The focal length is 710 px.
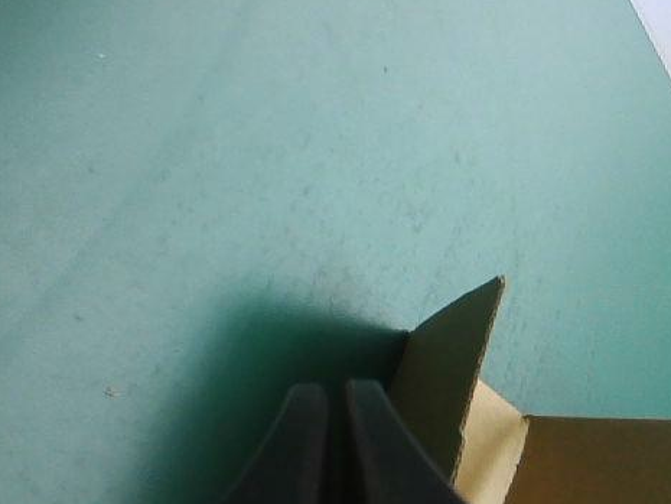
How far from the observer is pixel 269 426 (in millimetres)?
290

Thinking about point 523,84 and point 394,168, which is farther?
point 523,84

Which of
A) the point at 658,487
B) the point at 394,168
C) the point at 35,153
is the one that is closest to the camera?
the point at 35,153

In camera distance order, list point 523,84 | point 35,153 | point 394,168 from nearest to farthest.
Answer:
point 35,153
point 394,168
point 523,84

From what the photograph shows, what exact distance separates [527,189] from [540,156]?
27mm

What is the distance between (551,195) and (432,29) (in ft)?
0.438

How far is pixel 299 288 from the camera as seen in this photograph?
305 mm

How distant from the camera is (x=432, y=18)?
0.378m

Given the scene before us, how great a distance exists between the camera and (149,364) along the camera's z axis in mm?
257

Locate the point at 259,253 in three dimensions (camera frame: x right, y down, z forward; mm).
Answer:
(-31, 1, 292)

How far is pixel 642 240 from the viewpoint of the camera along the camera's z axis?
51.9 centimetres

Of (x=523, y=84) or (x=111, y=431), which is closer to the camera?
(x=111, y=431)

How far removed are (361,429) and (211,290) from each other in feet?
0.609

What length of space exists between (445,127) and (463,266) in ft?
0.244

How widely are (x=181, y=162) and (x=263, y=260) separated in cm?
5.3

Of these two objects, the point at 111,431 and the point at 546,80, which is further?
the point at 546,80

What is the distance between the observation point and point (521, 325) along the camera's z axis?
412mm

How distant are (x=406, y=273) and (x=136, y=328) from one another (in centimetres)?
14.4

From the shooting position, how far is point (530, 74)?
1.430ft

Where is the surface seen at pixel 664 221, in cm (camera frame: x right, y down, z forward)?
(24.8, -2.3, 54.5)

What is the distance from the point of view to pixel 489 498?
364 mm

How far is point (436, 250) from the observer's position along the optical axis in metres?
0.367

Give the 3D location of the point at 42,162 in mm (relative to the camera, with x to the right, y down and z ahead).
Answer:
(-97, -30, 236)
